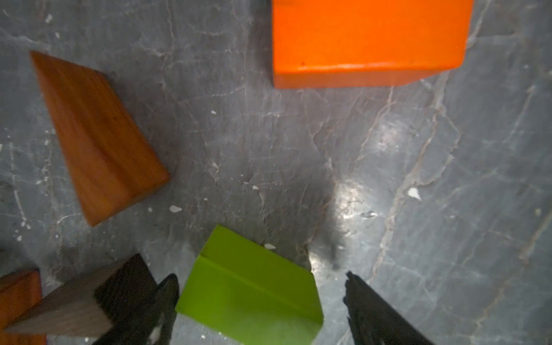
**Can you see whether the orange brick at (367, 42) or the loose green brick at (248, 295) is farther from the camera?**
The loose green brick

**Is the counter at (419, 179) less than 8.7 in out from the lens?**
Yep

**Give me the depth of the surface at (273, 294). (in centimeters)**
8.5 cm

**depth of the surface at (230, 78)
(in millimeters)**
93 mm

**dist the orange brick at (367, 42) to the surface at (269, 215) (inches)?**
3.2 in

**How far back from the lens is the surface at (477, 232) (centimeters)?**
10.1 cm

